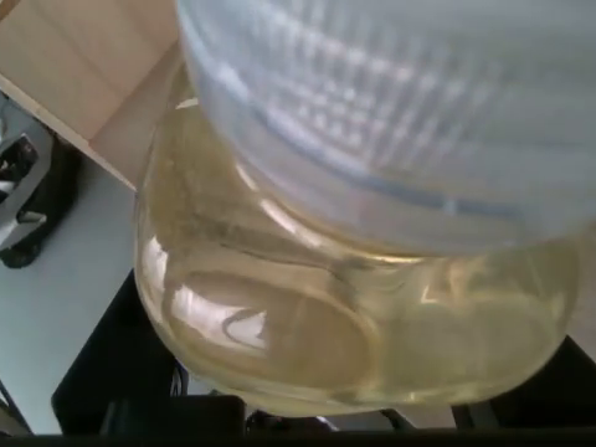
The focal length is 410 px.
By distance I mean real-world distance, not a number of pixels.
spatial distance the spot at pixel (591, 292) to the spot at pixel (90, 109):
33 in
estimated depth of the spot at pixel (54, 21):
26 in
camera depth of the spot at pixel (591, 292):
16 in
